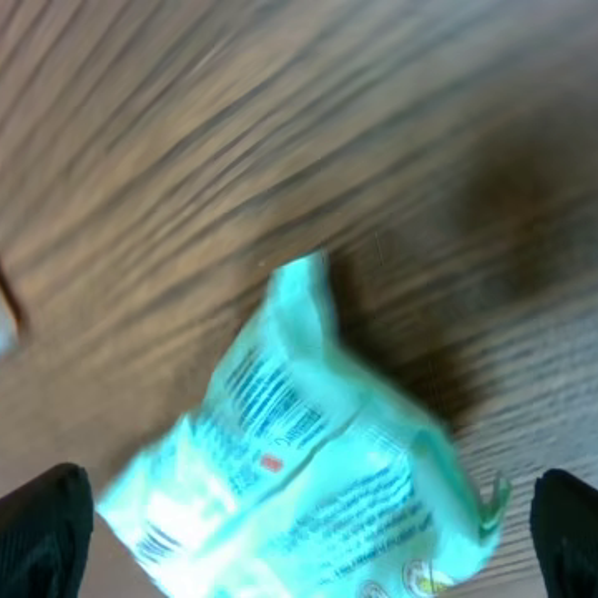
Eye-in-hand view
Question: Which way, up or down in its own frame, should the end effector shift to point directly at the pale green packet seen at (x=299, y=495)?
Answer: down

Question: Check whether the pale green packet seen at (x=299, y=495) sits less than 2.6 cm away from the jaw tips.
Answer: no

